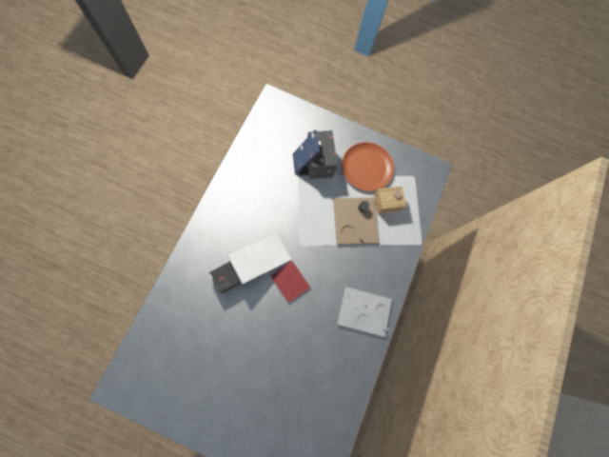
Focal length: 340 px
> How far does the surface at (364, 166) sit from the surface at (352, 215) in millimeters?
~186 millimeters.
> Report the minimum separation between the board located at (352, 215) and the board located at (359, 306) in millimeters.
~134 millimeters.
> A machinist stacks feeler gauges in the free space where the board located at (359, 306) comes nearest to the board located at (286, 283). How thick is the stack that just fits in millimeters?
~103 millimeters.
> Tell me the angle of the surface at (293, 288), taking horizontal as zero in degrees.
~0°.
